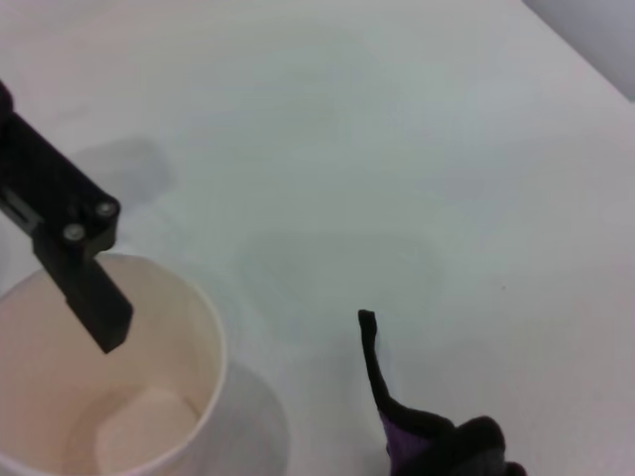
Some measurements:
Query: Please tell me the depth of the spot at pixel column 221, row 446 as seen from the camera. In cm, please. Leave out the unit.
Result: 25.0
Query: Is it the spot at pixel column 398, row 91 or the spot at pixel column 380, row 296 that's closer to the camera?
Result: spot at pixel column 380, row 296
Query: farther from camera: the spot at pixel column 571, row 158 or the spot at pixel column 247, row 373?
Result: spot at pixel column 571, row 158
